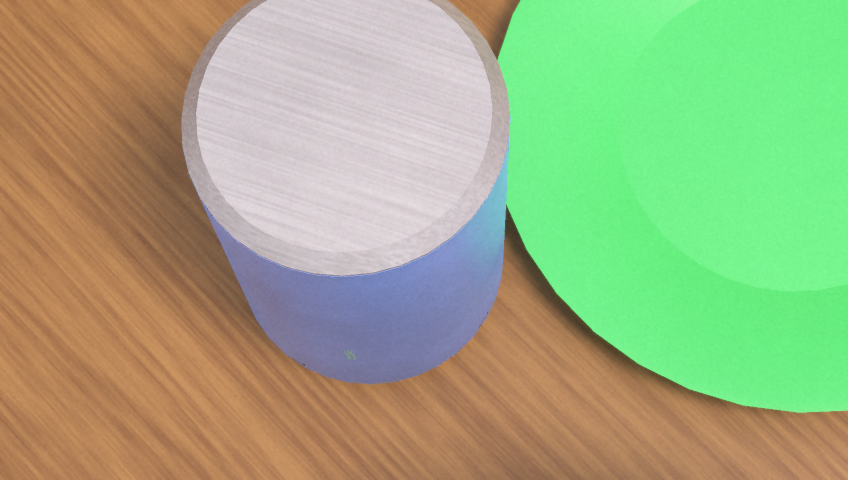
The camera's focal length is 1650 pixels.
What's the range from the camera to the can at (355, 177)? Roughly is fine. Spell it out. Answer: Thirty-six centimetres.
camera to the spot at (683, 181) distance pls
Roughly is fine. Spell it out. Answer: Forty-seven centimetres.
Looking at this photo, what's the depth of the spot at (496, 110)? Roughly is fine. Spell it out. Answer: Thirty-seven centimetres.
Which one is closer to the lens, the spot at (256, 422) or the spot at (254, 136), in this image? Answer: The spot at (254, 136).
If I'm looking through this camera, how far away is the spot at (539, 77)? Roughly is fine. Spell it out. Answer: Forty-seven centimetres.
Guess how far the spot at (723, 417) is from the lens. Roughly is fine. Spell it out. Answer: Forty-five centimetres.
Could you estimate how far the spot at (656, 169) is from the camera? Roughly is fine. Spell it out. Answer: Forty-seven centimetres.
